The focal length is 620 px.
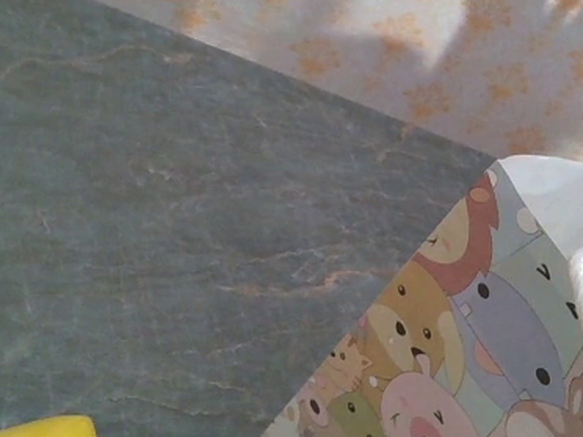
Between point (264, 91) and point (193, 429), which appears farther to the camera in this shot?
point (264, 91)

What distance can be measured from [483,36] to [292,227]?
0.314 meters

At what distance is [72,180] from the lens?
1.590 ft

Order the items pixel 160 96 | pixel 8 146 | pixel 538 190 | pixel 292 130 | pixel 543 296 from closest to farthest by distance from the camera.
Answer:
pixel 543 296
pixel 538 190
pixel 8 146
pixel 160 96
pixel 292 130

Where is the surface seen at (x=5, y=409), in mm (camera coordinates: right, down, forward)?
(-161, 108, 361)

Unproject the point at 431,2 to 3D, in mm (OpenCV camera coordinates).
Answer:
(147, -227, 631)

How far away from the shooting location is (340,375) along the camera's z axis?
1.016 ft

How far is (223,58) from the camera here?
0.671 metres

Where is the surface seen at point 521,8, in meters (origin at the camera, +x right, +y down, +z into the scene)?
(0.243, -0.222, 0.629)

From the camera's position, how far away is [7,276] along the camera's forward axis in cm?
41.4

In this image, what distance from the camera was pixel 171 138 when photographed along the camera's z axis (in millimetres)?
558

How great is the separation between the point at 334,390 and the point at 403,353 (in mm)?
61

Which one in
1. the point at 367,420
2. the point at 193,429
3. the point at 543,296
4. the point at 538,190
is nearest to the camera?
the point at 543,296

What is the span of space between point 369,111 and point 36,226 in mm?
405

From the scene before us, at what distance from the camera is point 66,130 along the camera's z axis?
516 millimetres

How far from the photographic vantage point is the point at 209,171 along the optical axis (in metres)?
0.548

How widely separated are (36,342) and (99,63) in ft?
0.971

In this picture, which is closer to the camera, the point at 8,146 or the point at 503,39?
the point at 8,146

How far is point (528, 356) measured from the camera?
211mm

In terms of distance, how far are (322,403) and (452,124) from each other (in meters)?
0.498

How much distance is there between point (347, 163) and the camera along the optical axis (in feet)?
2.091

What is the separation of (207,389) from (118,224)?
0.474 ft
